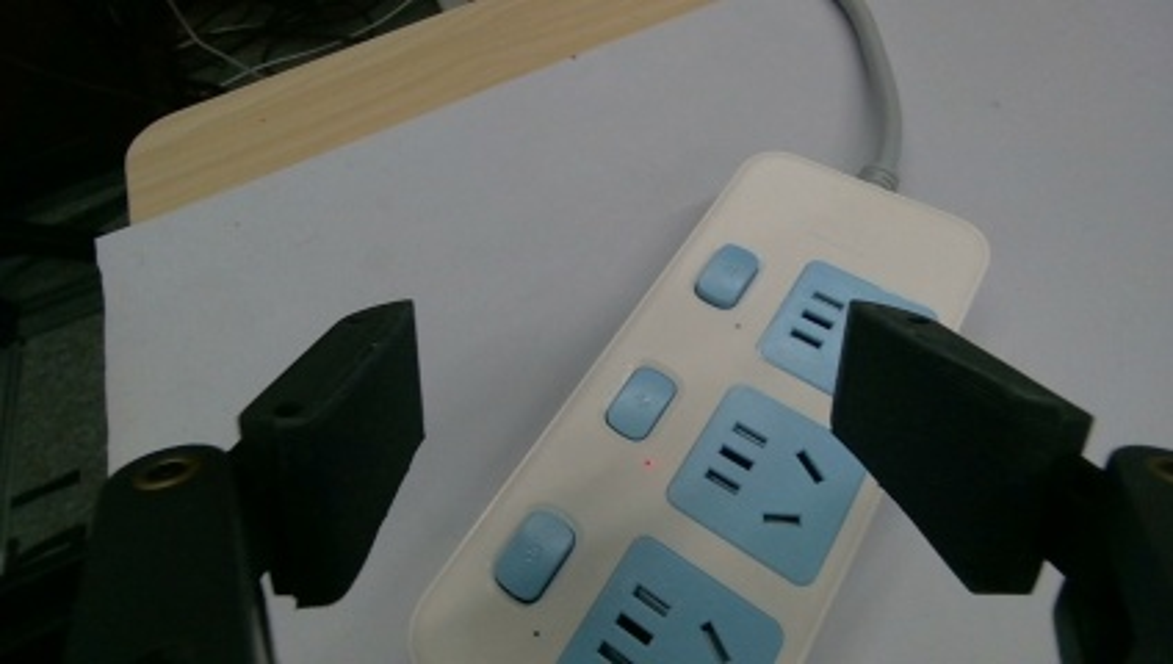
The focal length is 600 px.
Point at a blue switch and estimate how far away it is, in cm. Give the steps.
Pixel: (540, 546)
Edges: (510, 591), (559, 518)
Size in pixels = √((559 − 510)² + (591 − 518)²) = 88 px
Real size ≈ 1.8 cm
Distance = focal length × real size ÷ size in pixels = 600 × 1.8 ÷ 88 = 12.3 cm
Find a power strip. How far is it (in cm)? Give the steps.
Pixel: (662, 543)
Edges: (592, 369), (851, 559)
Size in pixels = √((851 − 592)² + (559 − 369)²) = 321 px
Real size ≈ 6.9 cm
Distance = focal length × real size ÷ size in pixels = 600 × 6.9 ÷ 321 = 12.9 cm
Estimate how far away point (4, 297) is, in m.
1.045
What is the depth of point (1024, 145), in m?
0.204
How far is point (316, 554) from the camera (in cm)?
7.1
